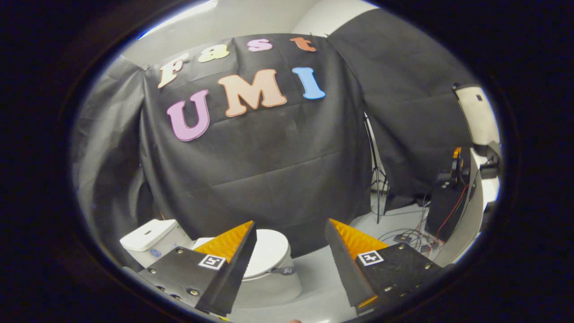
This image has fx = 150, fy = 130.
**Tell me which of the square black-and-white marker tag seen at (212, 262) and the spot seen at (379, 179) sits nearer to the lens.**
The square black-and-white marker tag sits closer.

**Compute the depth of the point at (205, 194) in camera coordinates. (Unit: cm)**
Roughly 72.9cm from the viewpoint.

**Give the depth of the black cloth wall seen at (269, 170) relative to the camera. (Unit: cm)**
Looks like 79.3cm.

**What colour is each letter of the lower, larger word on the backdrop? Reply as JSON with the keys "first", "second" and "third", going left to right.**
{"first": "purple", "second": "orange", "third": "blue"}

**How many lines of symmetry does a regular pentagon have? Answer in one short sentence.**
A regular pentagon has five lines of symmetry.

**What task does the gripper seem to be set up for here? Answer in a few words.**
Possibly something with the toilet

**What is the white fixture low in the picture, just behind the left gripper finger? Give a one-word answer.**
Toilet

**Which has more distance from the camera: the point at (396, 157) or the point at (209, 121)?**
The point at (396, 157) is the more distant one.

